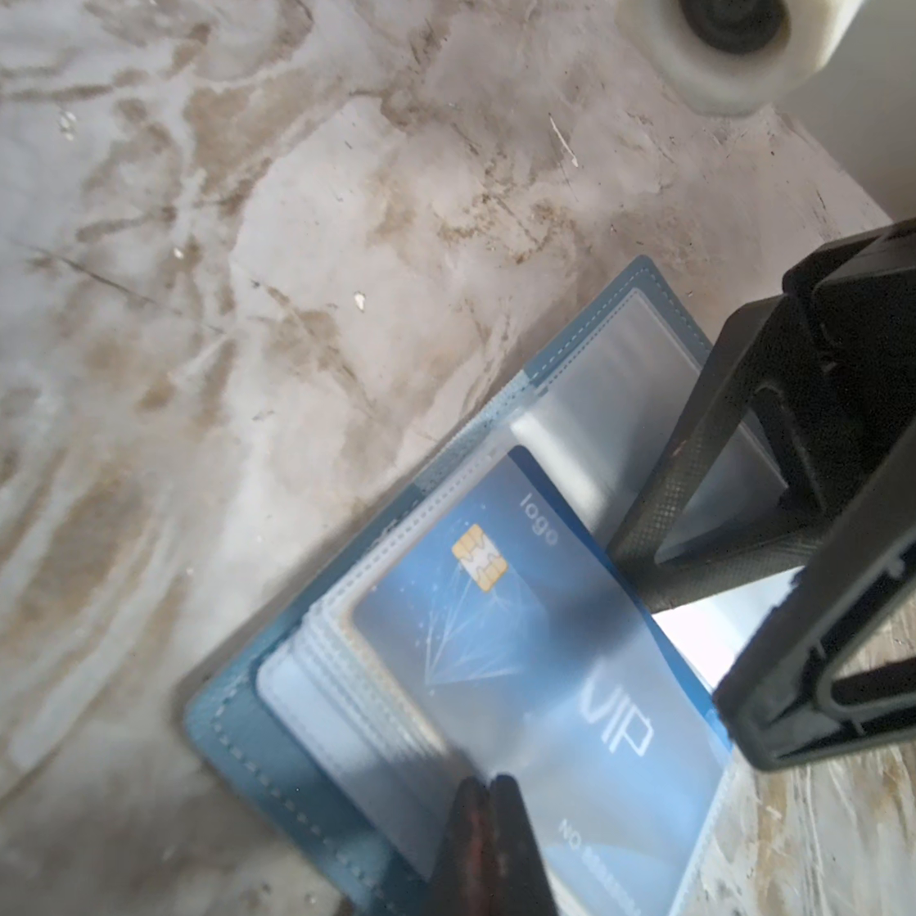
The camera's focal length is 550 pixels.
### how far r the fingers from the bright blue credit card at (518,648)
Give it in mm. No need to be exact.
26 millimeters.

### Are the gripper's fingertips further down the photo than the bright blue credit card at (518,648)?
Yes.

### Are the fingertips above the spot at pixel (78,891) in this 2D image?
Yes.

